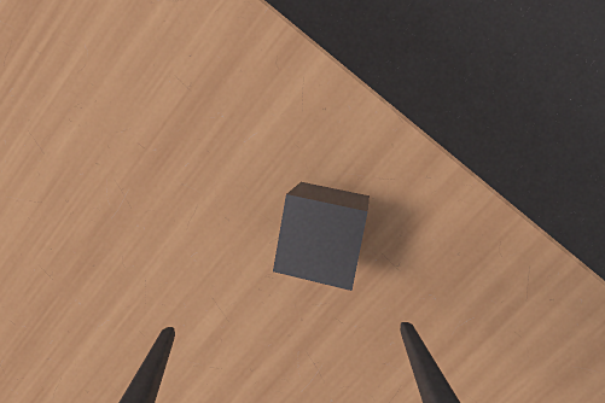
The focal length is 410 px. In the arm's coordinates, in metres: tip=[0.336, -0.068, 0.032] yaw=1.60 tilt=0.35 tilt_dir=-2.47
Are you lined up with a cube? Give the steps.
Cube: pixel (321, 234)
Spot straight below the gripper: (323, 246)
Error right in the picture ≈ -0.001 m
Error up in the picture ≈ 0.005 m
Picture right, in the arm's axes = (cos(yaw), sin(yaw)) = (cos(1.60), sin(1.60)) = (-0.029, 1.000)
Picture up, in the arm's axes = (-sin(yaw), cos(yaw)) = (-1.000, -0.029)
Move = error right · picture right + error up · picture up = -0.001 · (-0.029, 1.000) + 0.005 · (-1.000, -0.029) = (-0.005, -0.001) m
Goal = tip + move = (0.336, -0.068) + (-0.005, -0.001) = (0.331, -0.069) m
Distance to move = √((-0.005)² + (-0.001)²) = 0.005 m
Lined up (within 0.02 m)? 0.005 < 0.02, so yes
